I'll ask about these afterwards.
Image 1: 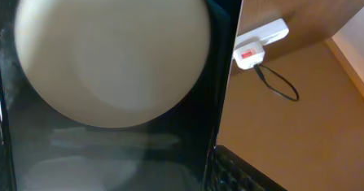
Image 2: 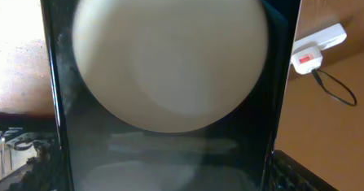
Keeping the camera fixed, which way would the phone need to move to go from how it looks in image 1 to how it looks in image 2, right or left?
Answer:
right
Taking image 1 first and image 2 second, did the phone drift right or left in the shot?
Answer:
right
